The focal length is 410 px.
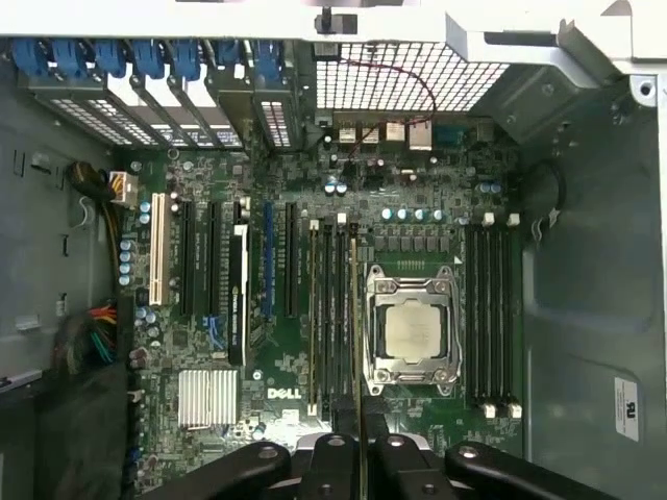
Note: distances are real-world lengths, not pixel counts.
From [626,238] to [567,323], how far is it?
7.6 cm

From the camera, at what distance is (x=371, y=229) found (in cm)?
33.2

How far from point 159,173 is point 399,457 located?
298mm

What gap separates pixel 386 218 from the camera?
32.7 centimetres

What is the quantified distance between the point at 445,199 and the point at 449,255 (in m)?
0.05

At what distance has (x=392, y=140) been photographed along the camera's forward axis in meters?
0.31

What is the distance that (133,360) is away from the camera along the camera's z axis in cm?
31.1

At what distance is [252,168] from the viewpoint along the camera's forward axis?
26.2 centimetres

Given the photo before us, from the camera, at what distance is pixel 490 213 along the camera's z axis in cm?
33.5

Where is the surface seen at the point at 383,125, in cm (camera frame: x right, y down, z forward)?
(3.8, -9.9, 31.3)

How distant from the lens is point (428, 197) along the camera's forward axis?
335mm

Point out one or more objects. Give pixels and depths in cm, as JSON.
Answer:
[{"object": "CPU socket", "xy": [412, 331], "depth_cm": 32.2}]

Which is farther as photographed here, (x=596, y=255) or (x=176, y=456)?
(x=176, y=456)

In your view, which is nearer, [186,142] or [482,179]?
[186,142]

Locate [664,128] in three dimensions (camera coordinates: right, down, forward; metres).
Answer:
(0.153, -0.059, 0.189)

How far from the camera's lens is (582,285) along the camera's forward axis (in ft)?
0.87

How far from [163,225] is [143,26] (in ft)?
0.53
